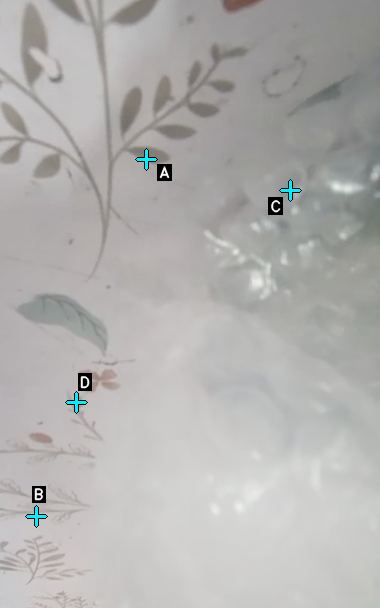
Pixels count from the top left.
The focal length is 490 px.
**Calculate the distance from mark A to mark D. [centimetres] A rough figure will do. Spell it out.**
nine centimetres

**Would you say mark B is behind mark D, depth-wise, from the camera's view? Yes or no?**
yes

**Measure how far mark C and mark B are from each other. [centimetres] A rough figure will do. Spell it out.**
nineteen centimetres

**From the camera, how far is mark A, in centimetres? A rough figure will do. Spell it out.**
ten centimetres

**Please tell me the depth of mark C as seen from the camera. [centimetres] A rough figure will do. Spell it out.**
ten centimetres

